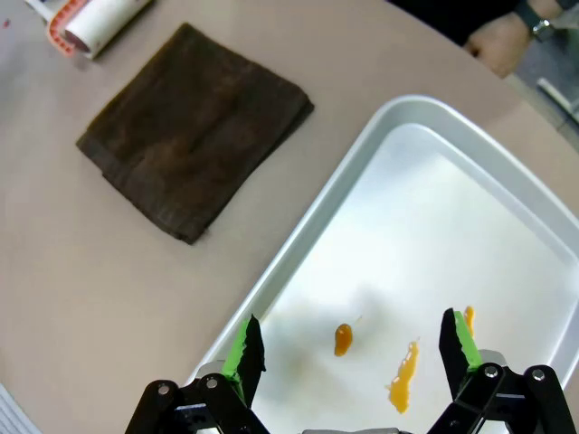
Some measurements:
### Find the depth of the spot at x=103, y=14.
24.7 cm

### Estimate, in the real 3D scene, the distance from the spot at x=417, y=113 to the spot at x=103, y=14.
31.6 cm

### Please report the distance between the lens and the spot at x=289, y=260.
23.2 cm

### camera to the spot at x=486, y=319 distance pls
23.3 cm

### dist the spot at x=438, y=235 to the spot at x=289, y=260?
12.2 cm

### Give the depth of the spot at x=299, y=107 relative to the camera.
25.5 cm

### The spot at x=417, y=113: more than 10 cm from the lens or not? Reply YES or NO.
YES

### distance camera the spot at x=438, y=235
24.5 cm

